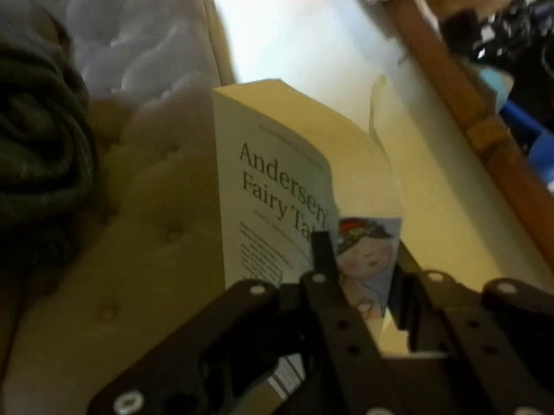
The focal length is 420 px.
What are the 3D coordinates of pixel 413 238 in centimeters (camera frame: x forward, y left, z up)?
(57.3, -18.5, -4.2)

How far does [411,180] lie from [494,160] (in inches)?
5.90

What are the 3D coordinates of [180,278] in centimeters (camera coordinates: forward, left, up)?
(57.1, 13.0, -9.6)

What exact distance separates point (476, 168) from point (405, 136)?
0.122 meters

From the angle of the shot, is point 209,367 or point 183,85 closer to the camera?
point 209,367

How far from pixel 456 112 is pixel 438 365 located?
47.0 cm

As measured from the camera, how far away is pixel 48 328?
586 millimetres

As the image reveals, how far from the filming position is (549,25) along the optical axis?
1.034 m

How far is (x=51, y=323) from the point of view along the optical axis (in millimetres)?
587

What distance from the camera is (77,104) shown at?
60.7 centimetres

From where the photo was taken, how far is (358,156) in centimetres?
15.8

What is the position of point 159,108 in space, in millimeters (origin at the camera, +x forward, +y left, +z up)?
(743, 205, 174)

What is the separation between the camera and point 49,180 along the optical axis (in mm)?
550

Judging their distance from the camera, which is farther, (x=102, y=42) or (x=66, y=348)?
(x=102, y=42)

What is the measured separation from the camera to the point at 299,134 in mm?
166

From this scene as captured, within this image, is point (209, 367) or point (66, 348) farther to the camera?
point (66, 348)

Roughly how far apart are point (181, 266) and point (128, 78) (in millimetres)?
428

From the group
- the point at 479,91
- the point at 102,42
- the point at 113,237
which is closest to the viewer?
the point at 479,91

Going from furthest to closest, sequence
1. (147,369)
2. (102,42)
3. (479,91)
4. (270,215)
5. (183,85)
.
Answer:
(102,42) → (183,85) → (479,91) → (270,215) → (147,369)

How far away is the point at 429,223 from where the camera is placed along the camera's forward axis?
0.565 m

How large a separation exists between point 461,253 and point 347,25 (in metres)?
0.475

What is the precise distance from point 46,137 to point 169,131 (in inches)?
7.92

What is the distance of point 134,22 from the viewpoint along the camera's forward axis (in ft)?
2.984
